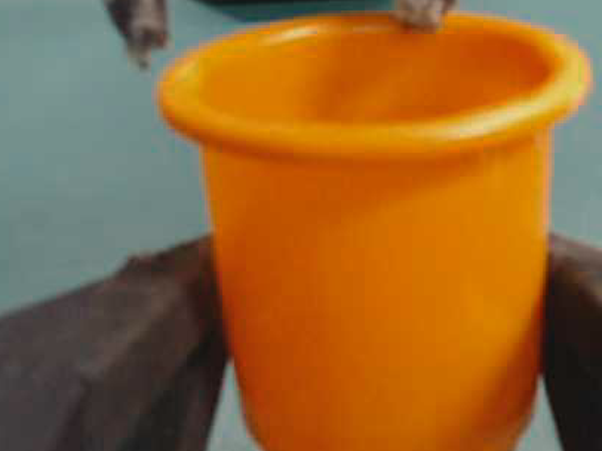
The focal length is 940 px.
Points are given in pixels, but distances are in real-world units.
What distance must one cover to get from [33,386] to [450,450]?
6.2cm

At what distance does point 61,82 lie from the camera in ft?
1.490

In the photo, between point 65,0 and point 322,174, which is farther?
point 65,0

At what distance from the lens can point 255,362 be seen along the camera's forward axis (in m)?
0.136

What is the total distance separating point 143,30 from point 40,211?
255 millimetres

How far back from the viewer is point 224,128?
114 mm

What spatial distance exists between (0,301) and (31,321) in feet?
0.776

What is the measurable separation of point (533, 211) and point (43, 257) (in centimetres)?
25.6

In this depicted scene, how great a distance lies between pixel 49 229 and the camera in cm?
36.2

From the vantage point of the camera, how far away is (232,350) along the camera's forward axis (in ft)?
0.480

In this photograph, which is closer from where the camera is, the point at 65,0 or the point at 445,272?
the point at 445,272

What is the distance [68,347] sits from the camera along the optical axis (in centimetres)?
10.5

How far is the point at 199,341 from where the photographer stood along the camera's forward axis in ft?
0.447

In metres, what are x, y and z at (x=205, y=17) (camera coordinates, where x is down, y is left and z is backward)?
(-0.113, 0.052, -0.516)

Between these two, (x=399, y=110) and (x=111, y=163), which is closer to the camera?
(x=399, y=110)

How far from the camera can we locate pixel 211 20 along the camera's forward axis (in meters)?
0.512

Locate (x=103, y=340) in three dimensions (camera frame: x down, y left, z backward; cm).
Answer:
(1.3, 2.2, -10.7)

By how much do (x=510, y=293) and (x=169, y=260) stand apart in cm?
5.0

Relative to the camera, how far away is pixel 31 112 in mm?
433

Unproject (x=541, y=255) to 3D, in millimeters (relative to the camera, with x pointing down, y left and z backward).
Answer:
(4, -35, -134)

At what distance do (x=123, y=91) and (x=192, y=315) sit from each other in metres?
0.327
